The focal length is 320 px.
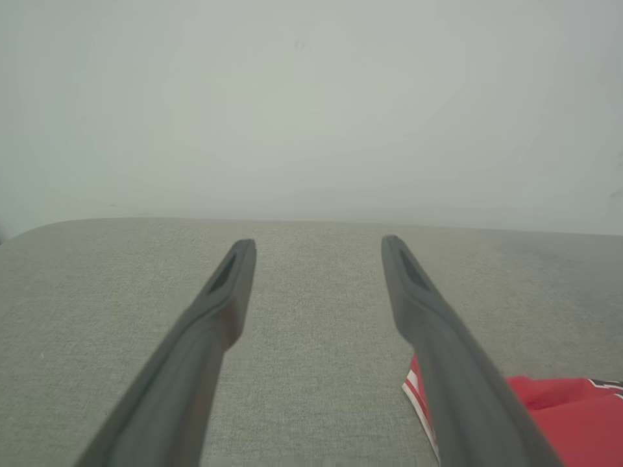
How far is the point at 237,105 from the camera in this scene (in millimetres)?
577

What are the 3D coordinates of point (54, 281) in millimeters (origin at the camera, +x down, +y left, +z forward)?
(52, 277, 356)

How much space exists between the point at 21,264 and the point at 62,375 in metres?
0.21

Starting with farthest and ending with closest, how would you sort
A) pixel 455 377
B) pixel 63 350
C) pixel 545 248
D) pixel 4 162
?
pixel 4 162 > pixel 545 248 > pixel 63 350 > pixel 455 377

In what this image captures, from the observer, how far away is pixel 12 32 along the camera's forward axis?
51.9 cm

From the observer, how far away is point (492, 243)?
45.2cm

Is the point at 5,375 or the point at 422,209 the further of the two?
the point at 422,209

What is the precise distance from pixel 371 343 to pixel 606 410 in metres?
0.17

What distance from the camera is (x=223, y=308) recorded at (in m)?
0.08

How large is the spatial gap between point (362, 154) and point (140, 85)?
41.8 centimetres

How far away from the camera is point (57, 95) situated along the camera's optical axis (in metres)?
0.57

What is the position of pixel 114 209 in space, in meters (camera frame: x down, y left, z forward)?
(-0.052, 0.411, 0.685)

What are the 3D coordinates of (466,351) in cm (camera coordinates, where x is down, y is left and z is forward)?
(2.4, -3.1, 6.2)

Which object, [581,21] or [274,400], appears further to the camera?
[581,21]

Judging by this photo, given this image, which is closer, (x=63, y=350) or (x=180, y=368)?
(x=180, y=368)

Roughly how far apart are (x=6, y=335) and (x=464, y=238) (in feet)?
1.76

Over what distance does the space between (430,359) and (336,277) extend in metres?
0.30

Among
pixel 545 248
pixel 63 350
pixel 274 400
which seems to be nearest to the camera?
pixel 274 400

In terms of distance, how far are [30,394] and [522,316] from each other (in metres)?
0.43

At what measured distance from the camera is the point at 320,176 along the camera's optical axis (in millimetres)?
645

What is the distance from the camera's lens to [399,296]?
0.273ft

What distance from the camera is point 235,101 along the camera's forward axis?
0.57 meters

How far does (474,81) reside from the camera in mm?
554
